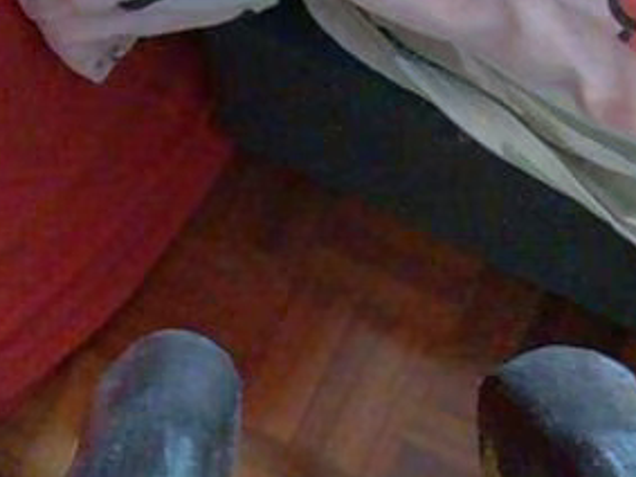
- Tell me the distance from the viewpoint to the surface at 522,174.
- 52.3 centimetres.
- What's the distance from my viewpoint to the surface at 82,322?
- 67.7 centimetres.
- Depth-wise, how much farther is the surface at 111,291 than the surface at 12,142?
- 17.8 centimetres.
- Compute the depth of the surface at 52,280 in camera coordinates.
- 60.5 centimetres.
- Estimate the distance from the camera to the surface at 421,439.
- 70.5 centimetres.
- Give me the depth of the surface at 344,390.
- 71.3 centimetres.
